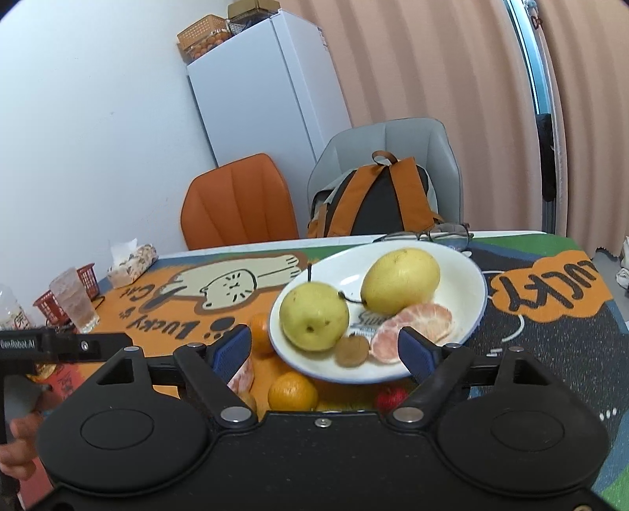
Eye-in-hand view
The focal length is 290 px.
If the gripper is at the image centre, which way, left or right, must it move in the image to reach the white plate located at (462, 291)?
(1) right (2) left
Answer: 1
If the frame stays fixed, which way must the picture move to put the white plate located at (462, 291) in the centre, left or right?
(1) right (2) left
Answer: 2
